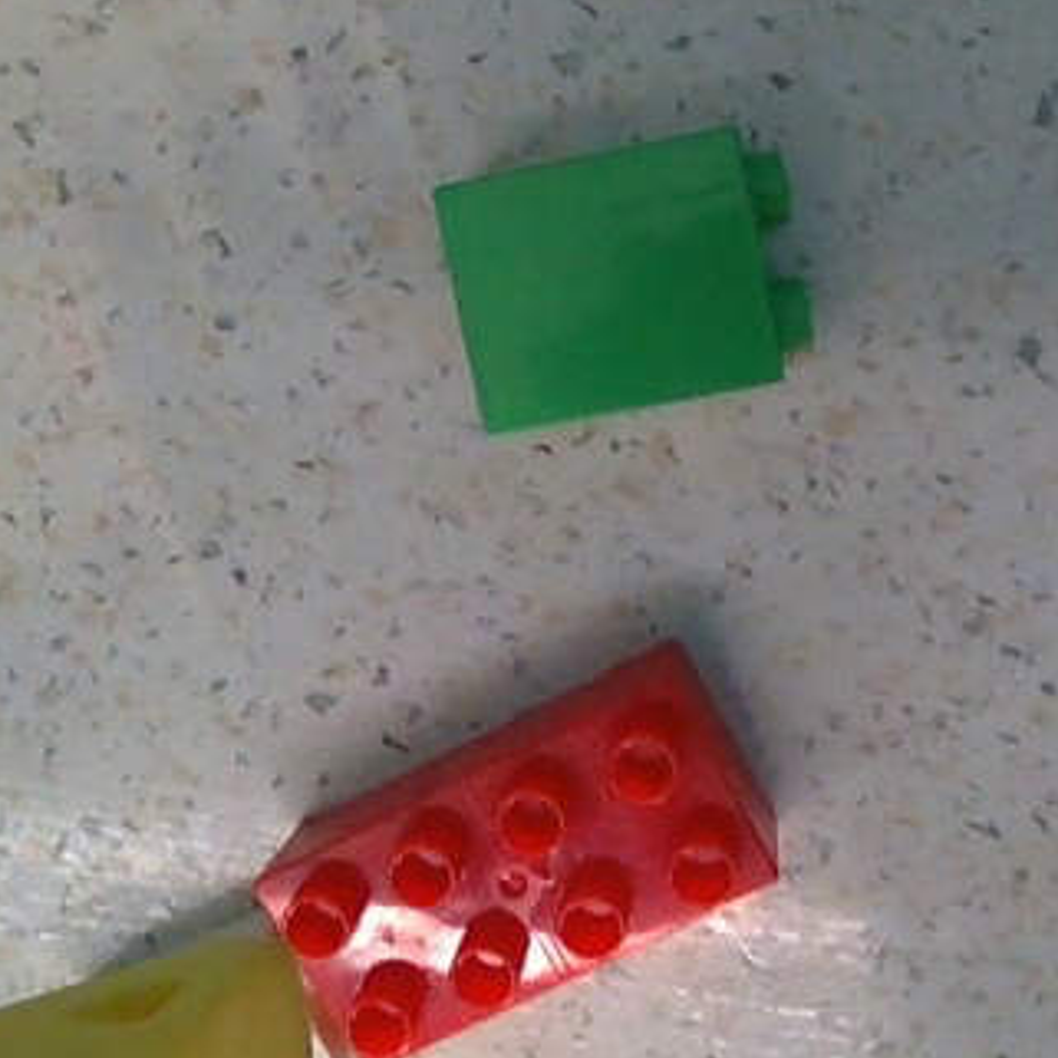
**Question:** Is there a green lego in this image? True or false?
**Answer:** True.

